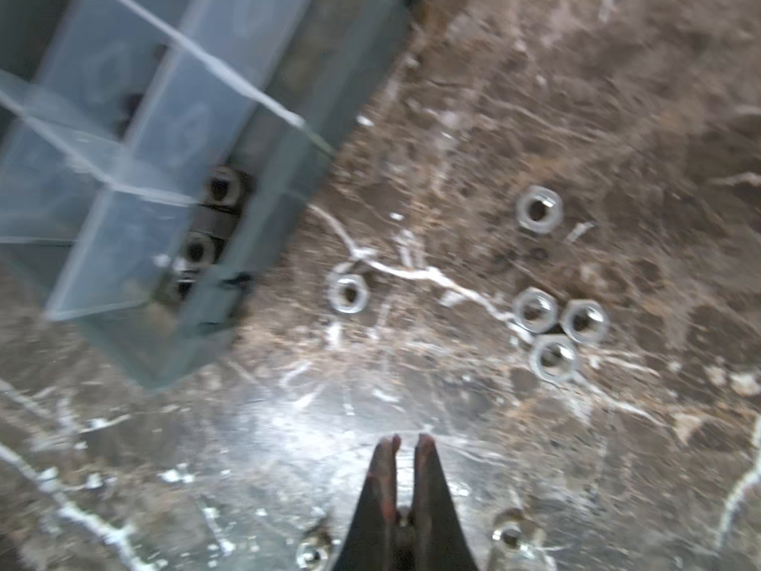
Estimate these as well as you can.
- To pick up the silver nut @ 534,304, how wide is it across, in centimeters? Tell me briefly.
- 2.4 centimetres or so.
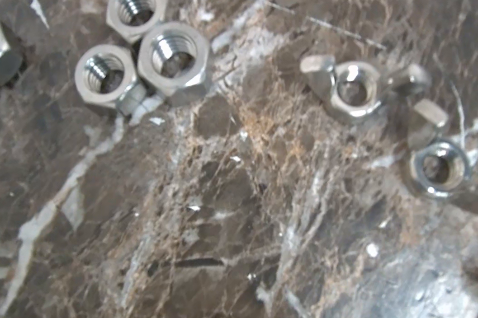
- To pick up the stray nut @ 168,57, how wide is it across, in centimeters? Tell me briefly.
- 2.5 centimetres or so.
